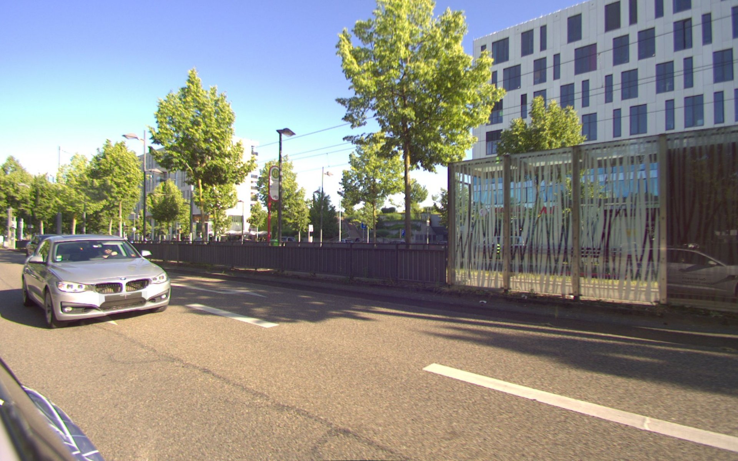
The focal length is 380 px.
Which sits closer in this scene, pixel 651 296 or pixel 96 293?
pixel 651 296

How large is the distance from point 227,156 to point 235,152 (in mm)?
376

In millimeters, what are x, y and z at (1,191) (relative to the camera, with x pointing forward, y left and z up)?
(47421, 44709, 4490)

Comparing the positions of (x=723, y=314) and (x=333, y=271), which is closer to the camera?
(x=723, y=314)

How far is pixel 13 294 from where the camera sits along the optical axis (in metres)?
10.0

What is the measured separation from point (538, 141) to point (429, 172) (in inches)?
406

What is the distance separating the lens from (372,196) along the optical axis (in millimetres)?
24939

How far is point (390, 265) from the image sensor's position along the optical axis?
9100 millimetres

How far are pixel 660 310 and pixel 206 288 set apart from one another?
10.0m

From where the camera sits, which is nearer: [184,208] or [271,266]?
[271,266]

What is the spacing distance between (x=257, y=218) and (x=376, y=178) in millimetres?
32574

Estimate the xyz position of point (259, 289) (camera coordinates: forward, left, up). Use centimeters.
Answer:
(1033, 279, -157)

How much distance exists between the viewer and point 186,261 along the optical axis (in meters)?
15.8

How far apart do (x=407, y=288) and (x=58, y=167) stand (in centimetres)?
3581

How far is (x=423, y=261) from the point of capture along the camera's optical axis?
853 cm

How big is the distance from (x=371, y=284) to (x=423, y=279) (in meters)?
1.37

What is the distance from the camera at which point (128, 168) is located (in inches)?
843

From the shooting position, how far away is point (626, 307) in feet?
19.8

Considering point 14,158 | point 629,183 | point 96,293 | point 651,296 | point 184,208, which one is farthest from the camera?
point 14,158

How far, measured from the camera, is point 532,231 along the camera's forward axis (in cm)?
717

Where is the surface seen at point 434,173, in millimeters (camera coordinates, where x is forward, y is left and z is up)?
(10419, -1944, 1479)

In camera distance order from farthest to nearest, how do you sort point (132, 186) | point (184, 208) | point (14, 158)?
point (14, 158)
point (184, 208)
point (132, 186)

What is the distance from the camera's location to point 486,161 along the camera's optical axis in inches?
306
